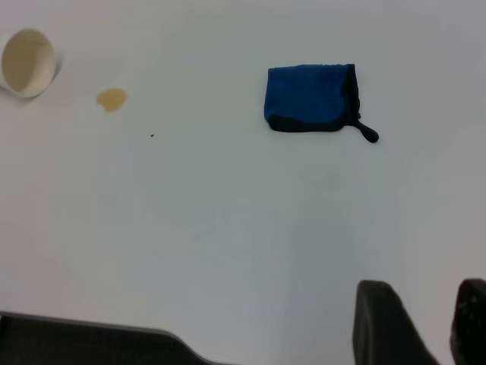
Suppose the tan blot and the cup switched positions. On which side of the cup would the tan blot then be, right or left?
left
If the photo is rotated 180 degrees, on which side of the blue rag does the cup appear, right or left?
right
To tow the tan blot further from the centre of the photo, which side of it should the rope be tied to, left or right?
left
